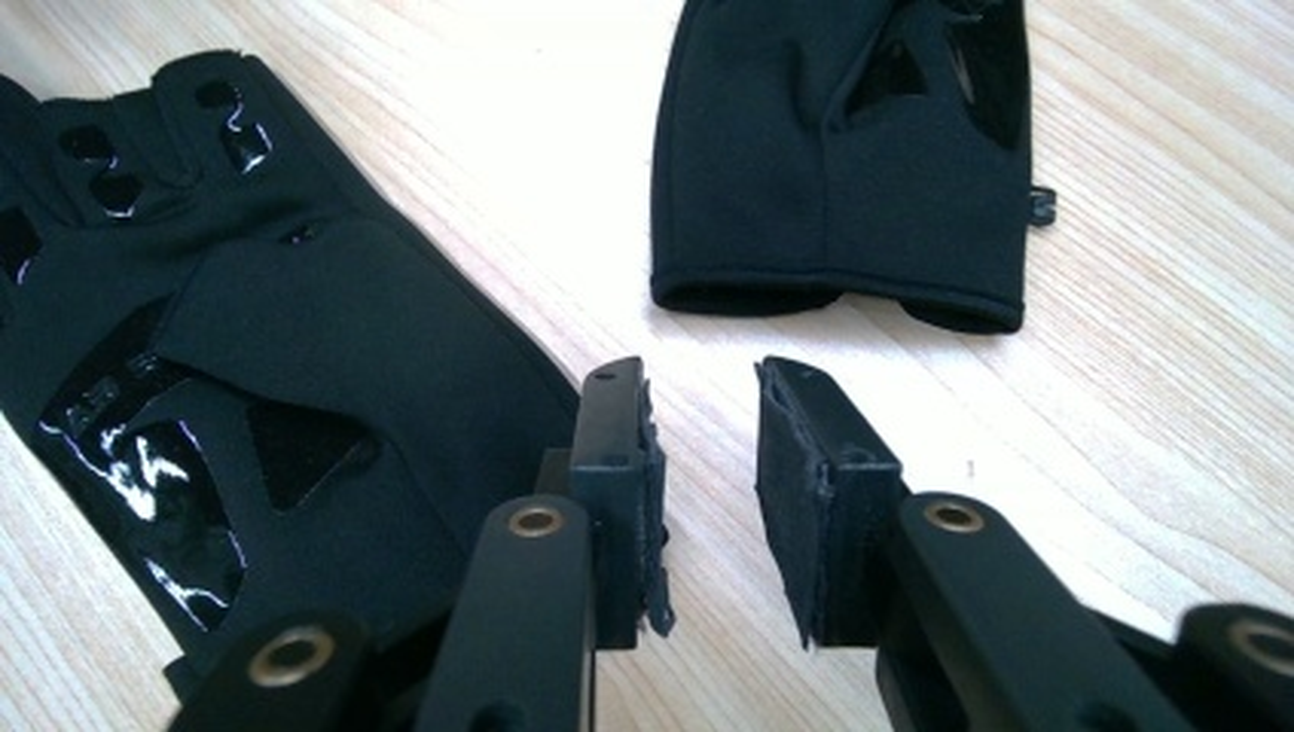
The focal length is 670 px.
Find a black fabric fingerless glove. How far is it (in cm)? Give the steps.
Position in the image: (843, 163)
Edges: (654, 158), (1029, 167)
Size in the image = √((1029 − 654)² + (167 − 158)²) = 375 px
True size ≈ 9.7 cm
Depth = focal length × true size / size in the image = 670 × 9.7 / 375 = 17.3 cm
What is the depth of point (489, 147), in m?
0.185
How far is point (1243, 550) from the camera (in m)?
0.153
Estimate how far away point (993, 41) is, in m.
0.187
